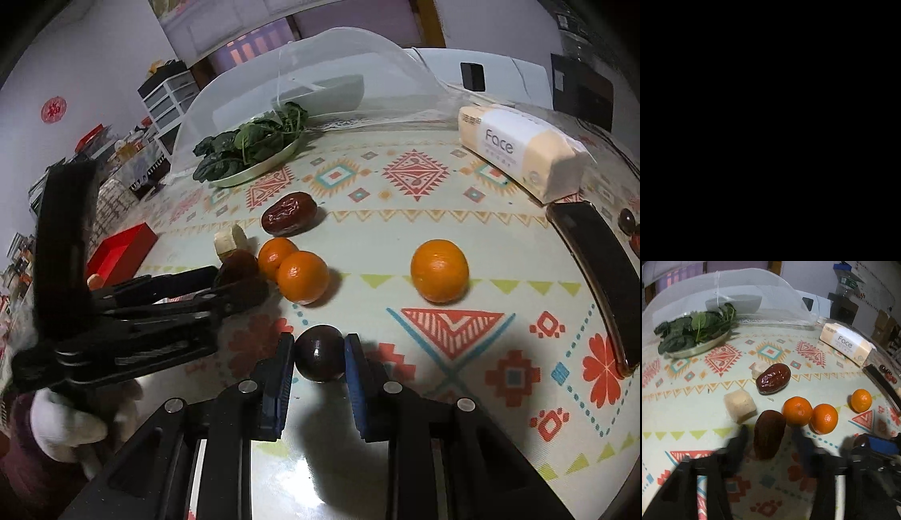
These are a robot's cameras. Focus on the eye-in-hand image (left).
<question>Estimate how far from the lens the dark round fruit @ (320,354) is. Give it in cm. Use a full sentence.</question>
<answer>The scene depth at the dark round fruit @ (320,354) is 10.9 centimetres.</answer>
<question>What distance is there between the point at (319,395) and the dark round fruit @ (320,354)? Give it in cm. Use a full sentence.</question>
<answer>Taking depth into account, the point at (319,395) and the dark round fruit @ (320,354) are 3.7 centimetres apart.</answer>
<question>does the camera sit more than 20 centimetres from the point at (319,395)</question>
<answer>no</answer>
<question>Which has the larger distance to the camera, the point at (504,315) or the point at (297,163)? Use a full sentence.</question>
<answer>For the point at (504,315) versus the point at (297,163), the deeper object is the point at (297,163).</answer>
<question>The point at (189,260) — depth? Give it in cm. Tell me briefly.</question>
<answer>The scene depth at the point at (189,260) is 25.8 centimetres.</answer>
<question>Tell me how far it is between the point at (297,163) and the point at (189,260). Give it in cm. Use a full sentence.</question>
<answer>The segment joining the point at (297,163) and the point at (189,260) has a length of 19.4 centimetres.</answer>
